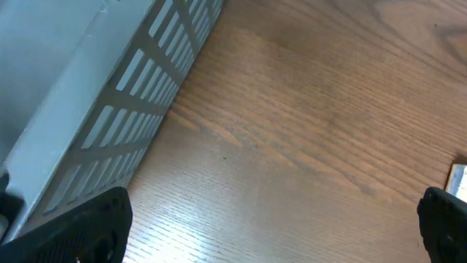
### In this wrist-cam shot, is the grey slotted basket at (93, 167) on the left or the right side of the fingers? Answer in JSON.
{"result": "left"}

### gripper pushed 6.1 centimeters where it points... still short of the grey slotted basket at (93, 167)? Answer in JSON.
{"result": true}

